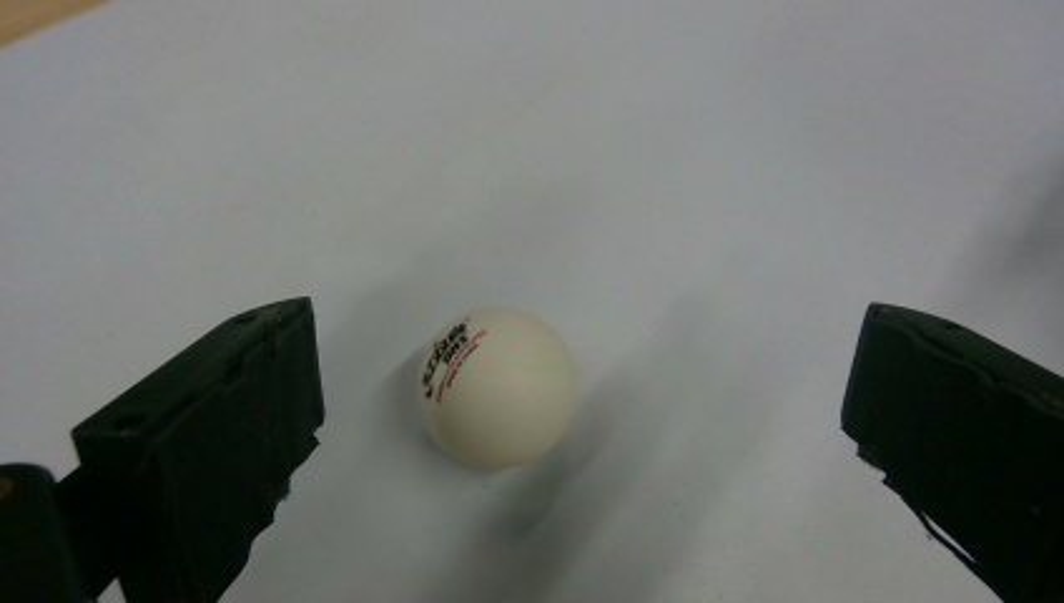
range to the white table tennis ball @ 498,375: 121 millimeters.
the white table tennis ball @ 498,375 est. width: 36 millimeters.
